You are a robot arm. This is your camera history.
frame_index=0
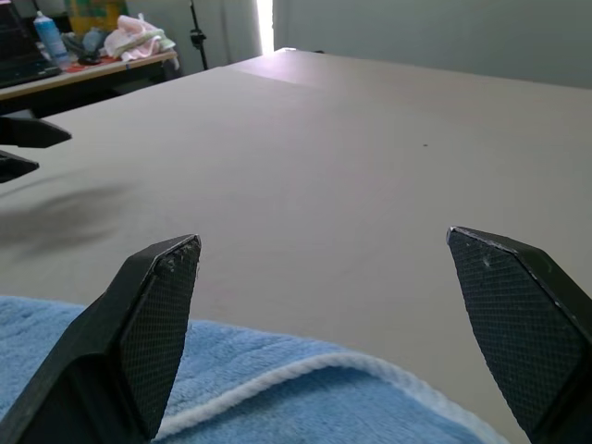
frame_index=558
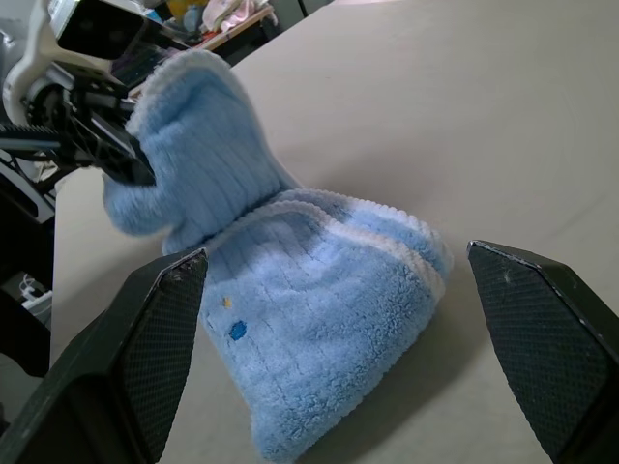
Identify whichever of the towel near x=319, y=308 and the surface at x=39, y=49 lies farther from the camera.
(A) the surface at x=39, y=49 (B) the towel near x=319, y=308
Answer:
A
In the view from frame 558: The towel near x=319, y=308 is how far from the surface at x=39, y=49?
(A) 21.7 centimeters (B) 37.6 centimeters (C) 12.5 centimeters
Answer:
A
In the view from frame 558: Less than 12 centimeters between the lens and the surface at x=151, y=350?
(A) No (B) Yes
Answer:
B
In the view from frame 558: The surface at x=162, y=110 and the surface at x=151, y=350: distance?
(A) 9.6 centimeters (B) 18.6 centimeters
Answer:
B
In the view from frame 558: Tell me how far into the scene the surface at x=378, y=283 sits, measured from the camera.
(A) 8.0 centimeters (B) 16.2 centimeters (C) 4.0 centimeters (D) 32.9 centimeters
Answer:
B
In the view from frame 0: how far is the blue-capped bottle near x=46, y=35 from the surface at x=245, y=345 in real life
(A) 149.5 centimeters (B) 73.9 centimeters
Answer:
A
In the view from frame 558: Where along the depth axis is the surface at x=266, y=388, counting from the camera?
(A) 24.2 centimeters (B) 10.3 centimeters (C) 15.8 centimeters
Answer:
C
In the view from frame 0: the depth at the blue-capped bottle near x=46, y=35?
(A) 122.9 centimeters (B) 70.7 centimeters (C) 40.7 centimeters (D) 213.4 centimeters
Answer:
A
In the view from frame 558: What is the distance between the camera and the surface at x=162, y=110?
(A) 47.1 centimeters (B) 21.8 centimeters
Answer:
B
